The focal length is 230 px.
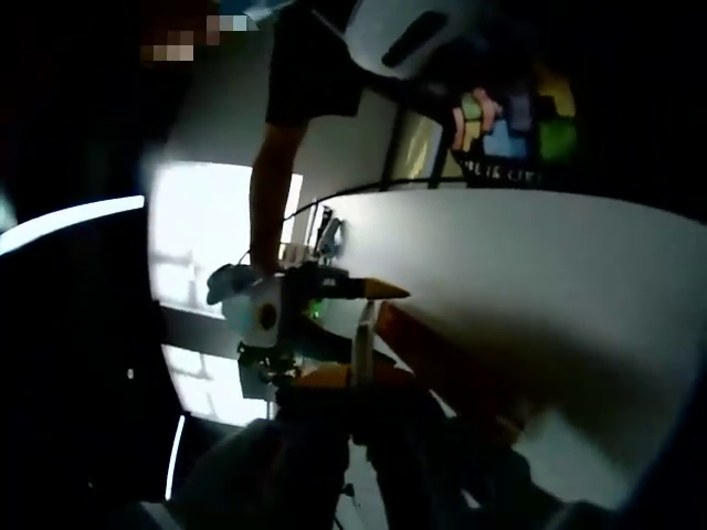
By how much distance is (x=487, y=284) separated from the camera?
0.171 m

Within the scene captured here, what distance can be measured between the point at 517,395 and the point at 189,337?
3.153 m

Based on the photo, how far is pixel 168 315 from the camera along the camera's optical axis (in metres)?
2.026

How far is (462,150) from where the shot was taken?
25.1 cm

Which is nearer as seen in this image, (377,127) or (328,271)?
(328,271)

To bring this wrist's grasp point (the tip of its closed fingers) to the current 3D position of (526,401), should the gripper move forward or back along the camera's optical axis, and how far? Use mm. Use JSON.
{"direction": "back", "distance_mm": 19}

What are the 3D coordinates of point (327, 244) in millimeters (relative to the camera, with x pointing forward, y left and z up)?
(717, 105, 48)

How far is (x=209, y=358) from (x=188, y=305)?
2.492 feet

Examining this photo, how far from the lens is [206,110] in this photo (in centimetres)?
160.0

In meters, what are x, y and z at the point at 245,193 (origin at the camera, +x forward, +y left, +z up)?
(2.023, 1.144, 0.656)

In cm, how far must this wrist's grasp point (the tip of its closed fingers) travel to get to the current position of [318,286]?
12.2

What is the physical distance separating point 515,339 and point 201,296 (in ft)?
9.206

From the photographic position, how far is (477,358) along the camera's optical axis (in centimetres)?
16.3

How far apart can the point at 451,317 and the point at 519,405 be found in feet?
0.365

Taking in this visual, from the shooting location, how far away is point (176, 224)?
6.089 ft

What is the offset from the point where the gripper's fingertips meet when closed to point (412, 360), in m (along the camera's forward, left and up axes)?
(0.085, -0.053, -0.049)

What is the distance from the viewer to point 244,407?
2.650 meters

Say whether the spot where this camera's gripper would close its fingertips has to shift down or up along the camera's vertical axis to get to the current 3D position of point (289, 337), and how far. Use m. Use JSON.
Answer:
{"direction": "down", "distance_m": 0.033}

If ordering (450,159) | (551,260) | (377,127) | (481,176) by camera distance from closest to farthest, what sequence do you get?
(551,260) < (481,176) < (450,159) < (377,127)

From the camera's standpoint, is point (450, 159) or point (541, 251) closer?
point (541, 251)

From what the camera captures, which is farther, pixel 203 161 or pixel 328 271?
pixel 203 161

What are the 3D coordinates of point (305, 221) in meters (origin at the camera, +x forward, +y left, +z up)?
(2.258, 0.561, 0.388)

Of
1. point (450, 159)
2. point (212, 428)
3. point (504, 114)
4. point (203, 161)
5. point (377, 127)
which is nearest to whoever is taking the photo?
point (504, 114)

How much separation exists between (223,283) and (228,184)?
224.7 cm

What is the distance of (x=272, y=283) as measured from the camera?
0.698 ft

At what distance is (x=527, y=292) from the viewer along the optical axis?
5.19 inches

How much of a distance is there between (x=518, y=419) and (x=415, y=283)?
0.646ft
